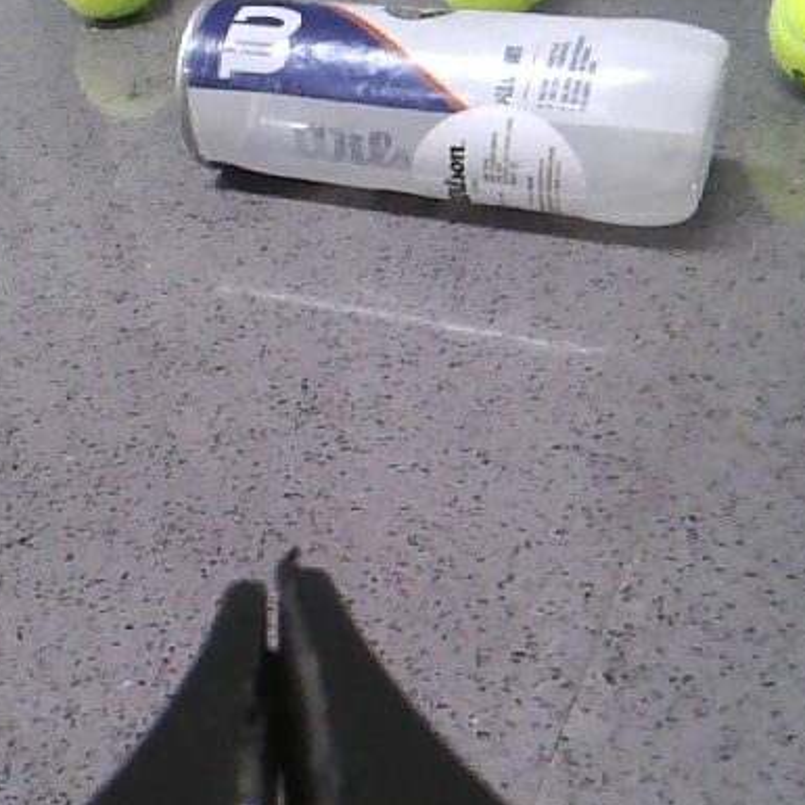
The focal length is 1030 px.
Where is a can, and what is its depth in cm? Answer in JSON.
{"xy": [553, 113], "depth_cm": 37.1}
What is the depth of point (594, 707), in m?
0.254
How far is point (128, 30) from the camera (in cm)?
62.2
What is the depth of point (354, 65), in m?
0.398
